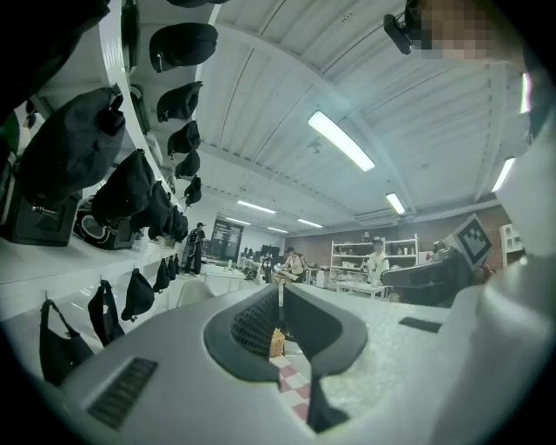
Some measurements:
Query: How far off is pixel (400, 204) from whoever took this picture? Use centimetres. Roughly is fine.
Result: 228 cm
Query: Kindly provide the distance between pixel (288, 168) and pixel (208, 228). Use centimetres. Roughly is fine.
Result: 345 cm
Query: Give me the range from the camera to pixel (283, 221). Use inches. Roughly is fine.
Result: 198 in
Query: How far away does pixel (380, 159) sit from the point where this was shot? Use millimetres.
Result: 1596 mm
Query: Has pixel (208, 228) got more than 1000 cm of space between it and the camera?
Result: No
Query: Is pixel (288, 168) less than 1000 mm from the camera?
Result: No
